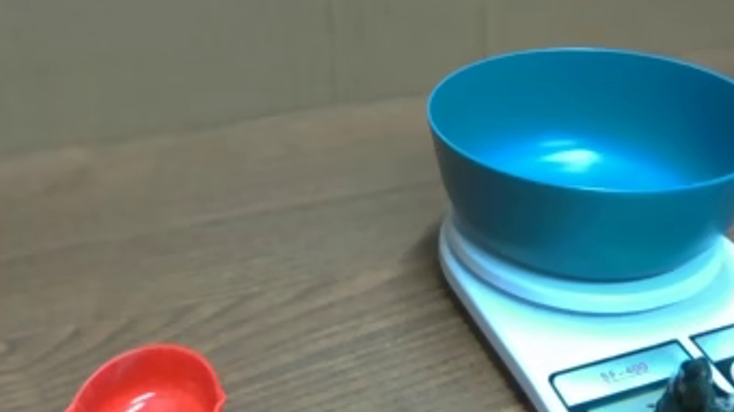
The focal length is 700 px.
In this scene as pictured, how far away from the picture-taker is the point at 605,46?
27.22 inches

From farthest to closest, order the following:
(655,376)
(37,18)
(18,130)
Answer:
1. (18,130)
2. (37,18)
3. (655,376)

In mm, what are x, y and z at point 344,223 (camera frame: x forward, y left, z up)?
(465, 16, -11)

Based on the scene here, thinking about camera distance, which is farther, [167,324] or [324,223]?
[324,223]

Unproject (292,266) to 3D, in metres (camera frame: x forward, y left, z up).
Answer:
(0.427, 0.046, -0.036)

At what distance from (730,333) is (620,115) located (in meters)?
0.145

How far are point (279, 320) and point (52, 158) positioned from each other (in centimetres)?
29.8

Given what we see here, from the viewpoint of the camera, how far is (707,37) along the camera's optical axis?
2.363ft

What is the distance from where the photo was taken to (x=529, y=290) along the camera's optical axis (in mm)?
344

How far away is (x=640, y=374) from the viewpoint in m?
0.314

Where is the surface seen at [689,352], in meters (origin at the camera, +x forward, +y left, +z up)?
(0.325, -0.144, -0.065)

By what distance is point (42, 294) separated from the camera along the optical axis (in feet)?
1.348

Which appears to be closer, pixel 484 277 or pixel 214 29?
pixel 484 277

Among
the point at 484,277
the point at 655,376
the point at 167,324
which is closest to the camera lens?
the point at 655,376

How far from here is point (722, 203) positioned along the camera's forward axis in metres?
0.304

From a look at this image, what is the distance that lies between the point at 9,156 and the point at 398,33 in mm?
351

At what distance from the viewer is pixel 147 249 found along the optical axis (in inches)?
17.69

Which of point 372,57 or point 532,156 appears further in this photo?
point 372,57

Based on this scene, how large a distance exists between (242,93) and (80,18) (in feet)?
0.480

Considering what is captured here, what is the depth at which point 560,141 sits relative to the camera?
17.15 inches

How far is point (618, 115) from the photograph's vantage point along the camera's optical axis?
0.425 m

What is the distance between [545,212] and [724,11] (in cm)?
53.0

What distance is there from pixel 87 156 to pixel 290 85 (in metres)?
0.183
